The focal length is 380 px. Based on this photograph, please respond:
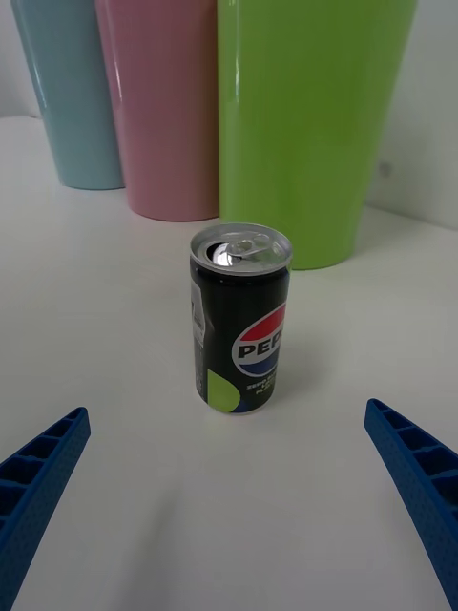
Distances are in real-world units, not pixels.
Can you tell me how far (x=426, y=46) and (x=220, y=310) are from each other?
0.390m

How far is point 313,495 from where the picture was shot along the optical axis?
0.192 m

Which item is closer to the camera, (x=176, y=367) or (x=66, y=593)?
(x=66, y=593)

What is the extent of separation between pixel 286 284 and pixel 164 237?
0.866ft

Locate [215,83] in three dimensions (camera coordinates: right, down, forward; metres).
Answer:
(-0.010, -0.226, 0.374)

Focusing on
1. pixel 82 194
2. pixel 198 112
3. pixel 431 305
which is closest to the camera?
pixel 431 305

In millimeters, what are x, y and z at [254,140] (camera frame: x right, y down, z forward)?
(24, -140, 312)

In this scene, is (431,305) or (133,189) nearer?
(431,305)

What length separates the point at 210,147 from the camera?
1.349 ft

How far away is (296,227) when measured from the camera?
1.127 feet

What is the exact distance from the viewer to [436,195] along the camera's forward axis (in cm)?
43.9

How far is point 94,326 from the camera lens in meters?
0.298

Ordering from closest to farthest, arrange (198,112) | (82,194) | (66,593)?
(66,593) < (198,112) < (82,194)

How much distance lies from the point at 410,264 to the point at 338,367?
0.183 m

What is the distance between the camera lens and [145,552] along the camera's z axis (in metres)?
0.170

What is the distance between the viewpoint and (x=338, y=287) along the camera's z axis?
34.7cm

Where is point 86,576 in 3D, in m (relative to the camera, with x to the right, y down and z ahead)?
(-0.061, 0.117, 0.162)

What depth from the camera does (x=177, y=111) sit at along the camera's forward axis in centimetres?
38.2

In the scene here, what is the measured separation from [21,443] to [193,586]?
0.124 m

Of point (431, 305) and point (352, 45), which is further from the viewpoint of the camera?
point (431, 305)

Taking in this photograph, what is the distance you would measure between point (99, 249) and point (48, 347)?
6.01 inches

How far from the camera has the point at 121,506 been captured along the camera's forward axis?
0.610 ft

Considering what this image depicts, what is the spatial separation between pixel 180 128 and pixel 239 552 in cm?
37.8
